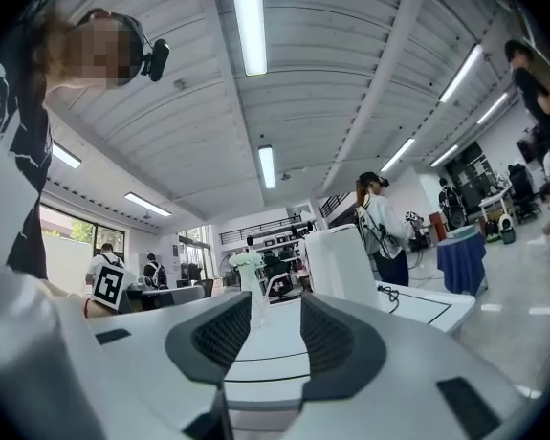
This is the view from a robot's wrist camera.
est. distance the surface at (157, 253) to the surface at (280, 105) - 5.54 metres
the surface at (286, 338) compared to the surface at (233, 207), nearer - the surface at (286, 338)
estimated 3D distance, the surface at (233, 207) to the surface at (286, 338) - 4.22 metres
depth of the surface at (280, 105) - 1.68 metres
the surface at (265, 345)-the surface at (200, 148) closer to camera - the surface at (265, 345)
